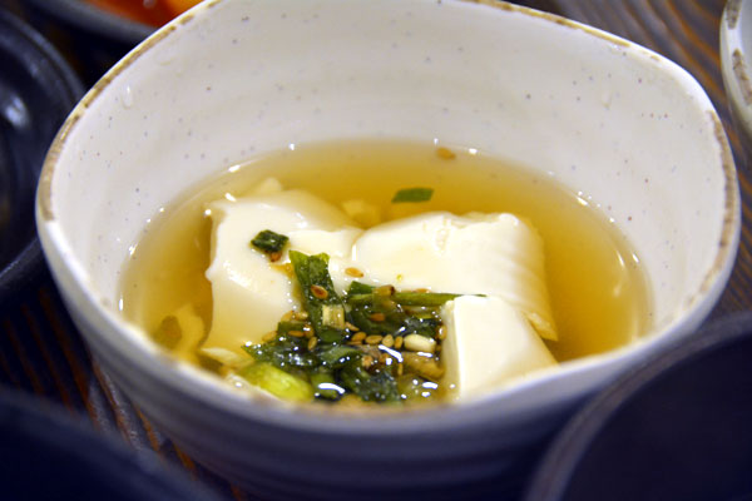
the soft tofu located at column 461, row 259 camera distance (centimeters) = 23.2
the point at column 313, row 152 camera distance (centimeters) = 26.2
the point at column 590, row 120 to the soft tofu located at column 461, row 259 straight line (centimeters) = 3.7
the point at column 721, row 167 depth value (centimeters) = 20.1
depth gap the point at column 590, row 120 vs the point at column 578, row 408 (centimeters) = 6.5
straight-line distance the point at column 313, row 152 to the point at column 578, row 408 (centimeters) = 10.6
